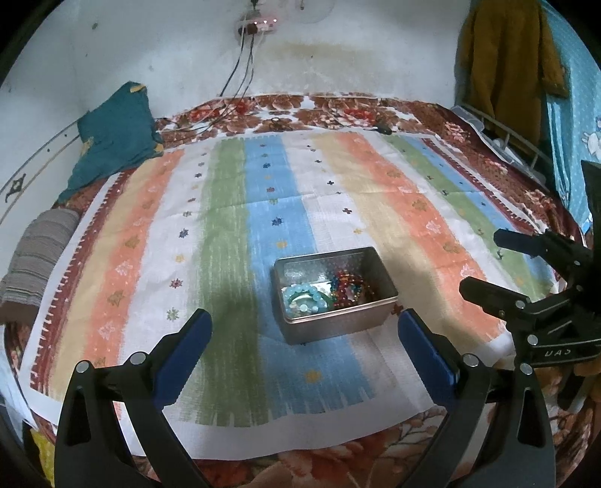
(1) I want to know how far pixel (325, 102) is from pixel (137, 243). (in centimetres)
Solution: 92.9 centimetres
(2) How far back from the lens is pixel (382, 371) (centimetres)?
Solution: 23.9 centimetres
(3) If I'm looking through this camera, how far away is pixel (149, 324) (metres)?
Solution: 0.276 metres
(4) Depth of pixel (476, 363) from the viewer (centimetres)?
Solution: 5.9 centimetres
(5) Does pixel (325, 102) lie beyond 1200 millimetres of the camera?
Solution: nope
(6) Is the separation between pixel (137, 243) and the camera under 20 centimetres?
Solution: nope
